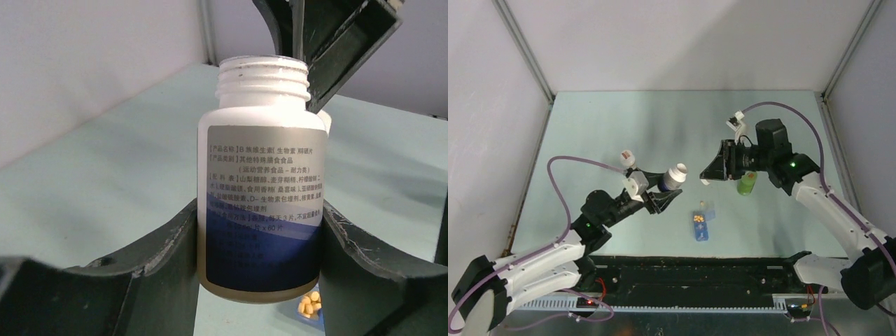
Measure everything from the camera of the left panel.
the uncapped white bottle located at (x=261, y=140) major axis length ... 8 cm
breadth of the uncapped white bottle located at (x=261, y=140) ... 5 cm
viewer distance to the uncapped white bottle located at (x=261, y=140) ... 10 cm
